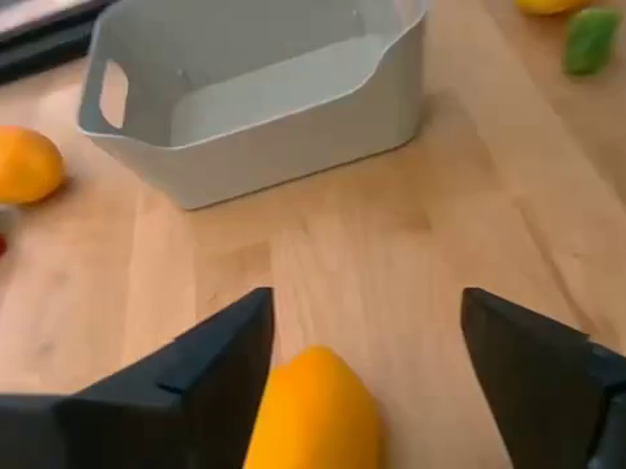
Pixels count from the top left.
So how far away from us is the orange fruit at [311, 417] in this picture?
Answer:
Its depth is about 5.8 inches.
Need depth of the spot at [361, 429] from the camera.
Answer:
Maybe 6.1 inches.
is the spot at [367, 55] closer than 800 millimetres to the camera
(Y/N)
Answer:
Y
